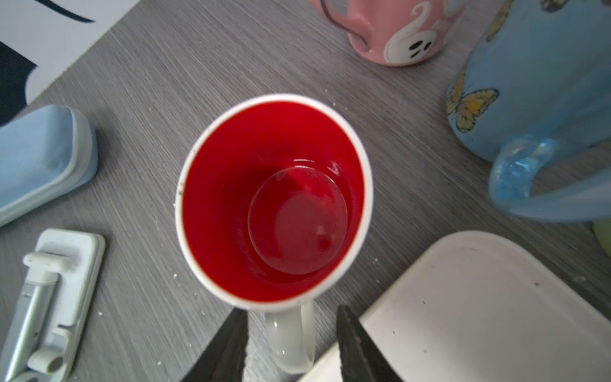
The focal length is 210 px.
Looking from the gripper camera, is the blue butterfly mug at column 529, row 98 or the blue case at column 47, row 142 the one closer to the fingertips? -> the blue butterfly mug
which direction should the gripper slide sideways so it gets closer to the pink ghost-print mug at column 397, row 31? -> right
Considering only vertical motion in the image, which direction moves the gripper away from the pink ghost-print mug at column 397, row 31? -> down
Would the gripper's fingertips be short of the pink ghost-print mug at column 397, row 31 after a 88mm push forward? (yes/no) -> yes
